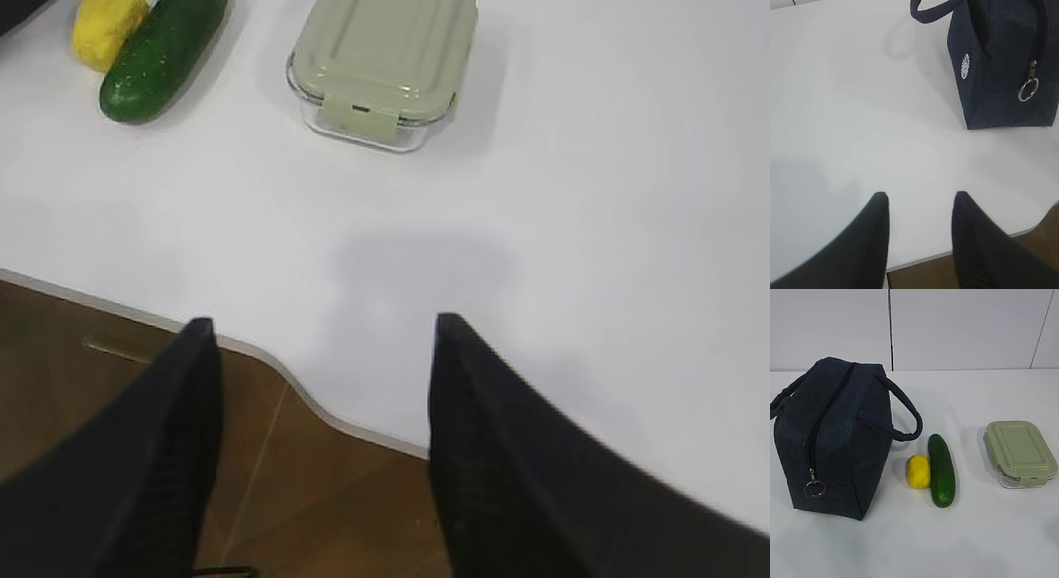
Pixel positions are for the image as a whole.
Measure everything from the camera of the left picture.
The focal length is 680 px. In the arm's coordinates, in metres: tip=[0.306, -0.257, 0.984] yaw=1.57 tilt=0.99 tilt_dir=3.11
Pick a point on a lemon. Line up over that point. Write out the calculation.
Lemon: pixel (109, 25)
Going straight down, the gripper lands at: (290, 548)
Gap right in the picture ≈ -0.126 m
Gap up in the picture ≈ 0.312 m
Picture right, in the arm's axes = (cos(yaw), sin(yaw)) = (cos(1.57), sin(1.57)) = (0.001, 1.000)
Picture up, in the arm's axes = (-sin(yaw), cos(yaw)) = (-1.000, 0.001)
Move = gap right × picture right + gap up × picture up = -0.126 × (0.001, 1.000) + 0.312 × (-1.000, 0.001) = (-0.312, -0.126) m
New position = tip + move = (0.306, -0.257) + (-0.312, -0.126) = (-0.006, -0.383) m
Distance to move = √((-0.312)² + (-0.126)²) = 0.336 m
Lined up already (within 0.02 m)? 0.336 ≥ 0.02, so no
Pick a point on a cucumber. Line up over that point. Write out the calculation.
Cucumber: pixel (165, 39)
Going straight down, the gripper lands at: (290, 548)
Gap right in the picture ≈ -0.087 m
Gap up in the picture ≈ 0.301 m
Picture right, in the arm's axes = (cos(yaw), sin(yaw)) = (cos(1.57), sin(1.57)) = (0.001, 1.000)
Picture up, in the arm's axes = (-sin(yaw), cos(yaw)) = (-1.000, 0.001)
Move = gap right × picture right + gap up × picture up = -0.087 × (0.001, 1.000) + 0.301 × (-1.000, 0.001) = (-0.301, -0.087) m
New position = tip + move = (0.306, -0.257) + (-0.301, -0.087) = (0.005, -0.344) m
Distance to move = √((-0.301)² + (-0.087)²) = 0.313 m
Lined up already (within 0.02 m)? 0.313 ≥ 0.02, so no
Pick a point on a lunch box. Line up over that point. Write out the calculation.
Lunch box: pixel (386, 49)
Going straight down, the gripper lands at: (290, 548)
Gap right in the picture ≈ 0.056 m
Gap up in the picture ≈ 0.280 m
Picture right, in the arm's axes = (cos(yaw), sin(yaw)) = (cos(1.57), sin(1.57)) = (0.001, 1.000)
Picture up, in the arm's axes = (-sin(yaw), cos(yaw)) = (-1.000, 0.001)
Move = gap right × picture right + gap up × picture up = 0.056 × (0.001, 1.000) + 0.280 × (-1.000, 0.001) = (-0.280, 0.056) m
New position = tip + move = (0.306, -0.257) + (-0.280, 0.056) = (0.026, -0.201) m
Distance to move = √((-0.280)² + 0.056²) = 0.286 m
Lined up already (within 0.02 m)? 0.286 ≥ 0.02, so no
